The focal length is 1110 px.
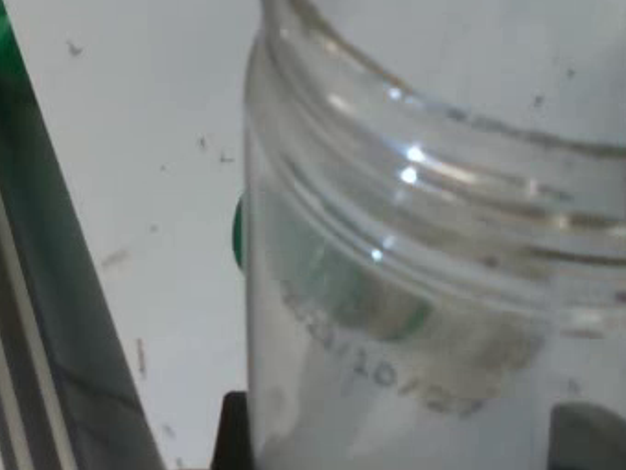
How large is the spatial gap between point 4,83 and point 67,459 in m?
0.39

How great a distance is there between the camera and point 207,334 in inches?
18.14

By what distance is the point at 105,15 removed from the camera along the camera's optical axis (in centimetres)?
56.0

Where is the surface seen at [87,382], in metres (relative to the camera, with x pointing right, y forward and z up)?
(-0.153, 0.747, -0.101)

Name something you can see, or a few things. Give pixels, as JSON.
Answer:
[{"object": "clear plastic jar", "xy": [499, 271]}]

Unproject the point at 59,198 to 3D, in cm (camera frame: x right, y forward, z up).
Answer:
(-19.9, 86.4, 2.9)

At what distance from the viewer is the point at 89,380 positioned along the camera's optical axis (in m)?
0.75

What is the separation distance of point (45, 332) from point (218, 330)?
23.5 cm

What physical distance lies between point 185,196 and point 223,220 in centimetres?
3.1

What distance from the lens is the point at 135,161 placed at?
519mm

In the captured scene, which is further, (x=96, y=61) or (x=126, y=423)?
(x=126, y=423)

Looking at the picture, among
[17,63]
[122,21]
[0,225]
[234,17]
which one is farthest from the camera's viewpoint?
[17,63]

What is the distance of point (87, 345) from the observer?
0.78m

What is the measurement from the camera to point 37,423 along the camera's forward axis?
1.965ft

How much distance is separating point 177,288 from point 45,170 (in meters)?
0.43

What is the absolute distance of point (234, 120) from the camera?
0.47 metres

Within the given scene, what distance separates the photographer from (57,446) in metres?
0.60

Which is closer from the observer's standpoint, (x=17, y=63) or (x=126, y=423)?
(x=126, y=423)
